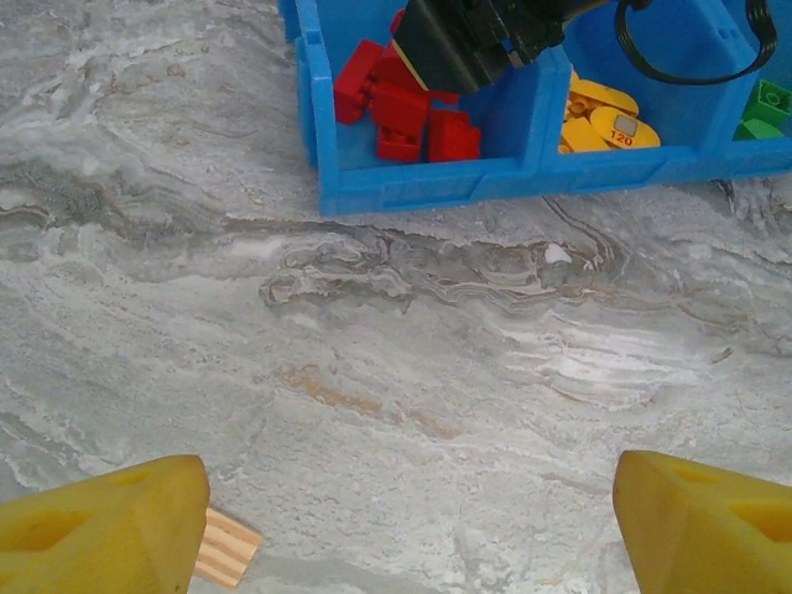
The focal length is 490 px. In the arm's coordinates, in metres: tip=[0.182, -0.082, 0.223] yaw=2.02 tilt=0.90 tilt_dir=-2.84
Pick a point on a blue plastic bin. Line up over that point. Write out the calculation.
Blue plastic bin: pixel (691, 37)
Where the gripper would land: (346, 509)
Gap right in the picture ≈ 0.239 m
Gap up in the picture ≈ 0.326 m
Picture right, in the arm's axes = (cos(yaw), sin(yaw)) = (cos(2.02), sin(2.02)) = (-0.434, 0.901)
Picture up, in the arm's axes = (-sin(yaw), cos(yaw)) = (-0.901, -0.434)
Move = gap right * picture right + gap up * picture up = 0.239 * (-0.434, 0.901) + 0.326 * (-0.901, -0.434) = (-0.397, 0.074) m
New position = tip + move = (0.182, -0.082) + (-0.397, 0.074) = (-0.215, -0.008) m
Distance to move = sqrt((-0.397)^2 + 0.074^2) = 0.404 m
Lined up before moving (within 0.02 m)? 0.404 >= 0.02, so no
